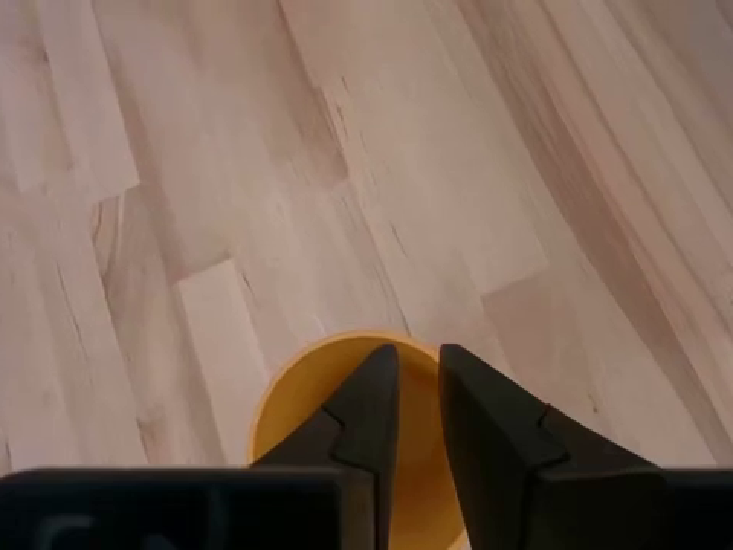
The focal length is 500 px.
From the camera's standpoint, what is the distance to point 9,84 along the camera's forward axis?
15.58 inches

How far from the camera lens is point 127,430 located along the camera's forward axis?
330 mm

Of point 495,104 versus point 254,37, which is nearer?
point 495,104

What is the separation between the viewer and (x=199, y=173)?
1.155 feet

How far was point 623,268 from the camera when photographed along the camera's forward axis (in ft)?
0.961

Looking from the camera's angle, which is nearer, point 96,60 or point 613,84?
point 613,84

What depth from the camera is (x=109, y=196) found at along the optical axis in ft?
1.185

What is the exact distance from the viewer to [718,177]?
29.2 cm

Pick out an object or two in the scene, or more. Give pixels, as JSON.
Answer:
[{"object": "mustard-yellow cup", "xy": [307, 413]}]

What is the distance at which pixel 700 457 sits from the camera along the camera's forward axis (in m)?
0.270

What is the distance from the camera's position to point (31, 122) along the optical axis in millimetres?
385

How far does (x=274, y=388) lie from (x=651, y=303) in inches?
8.96

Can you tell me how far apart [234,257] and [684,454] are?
297mm

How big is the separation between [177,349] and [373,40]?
0.251 metres

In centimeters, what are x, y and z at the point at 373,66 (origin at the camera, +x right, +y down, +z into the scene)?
(0.5, -14.4, 34.5)

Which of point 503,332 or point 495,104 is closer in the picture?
point 503,332

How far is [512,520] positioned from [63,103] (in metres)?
0.437

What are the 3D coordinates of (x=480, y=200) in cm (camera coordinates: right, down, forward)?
(7.2, -4.7, 31.5)
